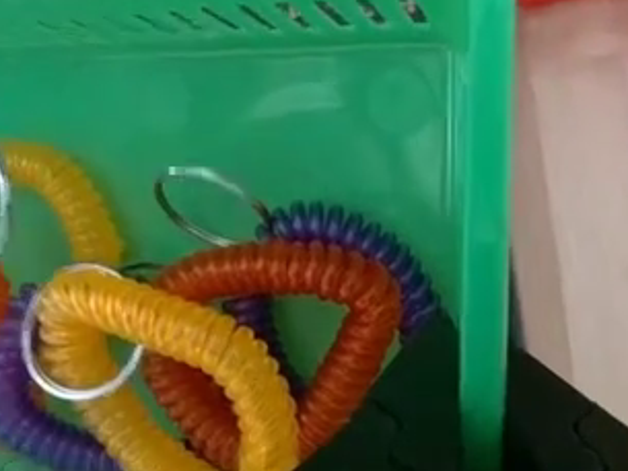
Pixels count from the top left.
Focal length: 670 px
1. Which of these is closer to the viewer: the point at (237, 175) or the point at (591, 418)?
The point at (591, 418)
2. Is the point at (458, 393) less than 0.1 m out from the lens? True or false?
True
3. how about the point at (363, 64), is it farther than 0.3 m from the camera
True or false?
False
4. The point at (489, 54) vs the point at (573, 268): is the first one farther from the camera? True or false?
False
5. Under 0.22 m from the camera, the point at (626, 27)? True or false?
False
6. Find the distance between the point at (237, 175) and the point at (591, 418). A rough figure will do.
0.12 m
7. Let me check the distance from the point at (458, 393) to the point at (489, 54). A rough figure will do.
0.04 m
